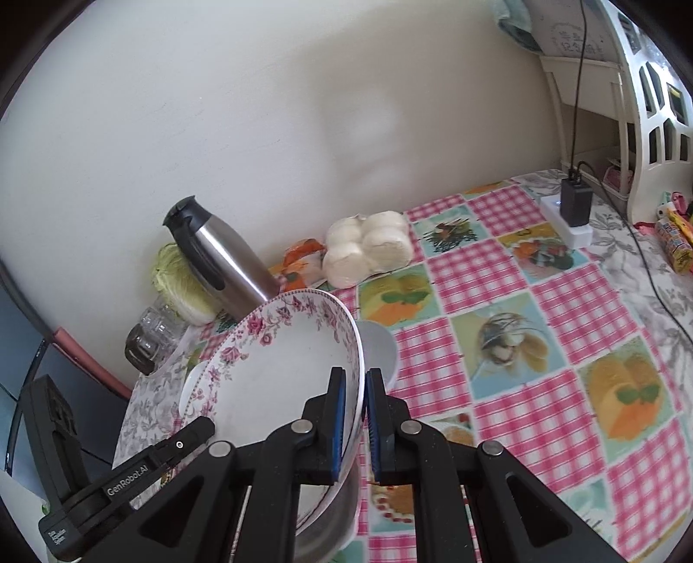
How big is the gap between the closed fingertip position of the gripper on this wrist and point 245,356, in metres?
0.125

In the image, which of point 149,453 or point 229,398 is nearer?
point 149,453

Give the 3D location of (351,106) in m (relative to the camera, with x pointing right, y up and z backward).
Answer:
(0.000, 0.394, -0.421)

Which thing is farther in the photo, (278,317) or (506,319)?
(506,319)

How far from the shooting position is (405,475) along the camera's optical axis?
6.4 cm

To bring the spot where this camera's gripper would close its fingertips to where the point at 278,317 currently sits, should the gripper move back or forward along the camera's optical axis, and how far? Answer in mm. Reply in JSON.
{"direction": "forward", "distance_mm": 75}

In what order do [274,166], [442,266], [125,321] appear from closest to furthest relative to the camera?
[442,266], [274,166], [125,321]

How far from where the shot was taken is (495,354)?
0.271 m

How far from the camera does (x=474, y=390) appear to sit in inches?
10.10

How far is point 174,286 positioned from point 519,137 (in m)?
0.851

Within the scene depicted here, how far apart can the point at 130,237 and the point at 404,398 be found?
0.835 meters

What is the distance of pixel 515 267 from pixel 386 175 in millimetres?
343

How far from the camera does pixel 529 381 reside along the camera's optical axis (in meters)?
0.231

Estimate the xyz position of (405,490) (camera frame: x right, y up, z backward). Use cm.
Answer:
(5.4, -18.7, -21.7)

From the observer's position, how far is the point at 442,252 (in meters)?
0.420

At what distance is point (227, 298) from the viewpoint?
48.9 cm

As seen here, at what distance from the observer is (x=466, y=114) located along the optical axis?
41.9 centimetres

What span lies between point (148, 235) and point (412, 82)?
76.8cm

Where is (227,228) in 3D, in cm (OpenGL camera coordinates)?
(-23.8, 14.7, -45.4)

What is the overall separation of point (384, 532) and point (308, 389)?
0.606 ft

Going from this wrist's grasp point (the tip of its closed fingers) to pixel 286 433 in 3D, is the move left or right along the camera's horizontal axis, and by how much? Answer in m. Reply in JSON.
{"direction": "left", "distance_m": 0.021}

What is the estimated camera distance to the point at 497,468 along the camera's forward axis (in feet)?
0.178

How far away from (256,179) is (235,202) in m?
0.078

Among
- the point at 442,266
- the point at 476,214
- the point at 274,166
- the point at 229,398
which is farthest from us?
the point at 274,166

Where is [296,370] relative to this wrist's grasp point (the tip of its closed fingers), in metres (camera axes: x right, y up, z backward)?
(-0.040, -0.009, -0.050)

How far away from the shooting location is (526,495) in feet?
0.145

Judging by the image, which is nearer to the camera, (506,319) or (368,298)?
(506,319)
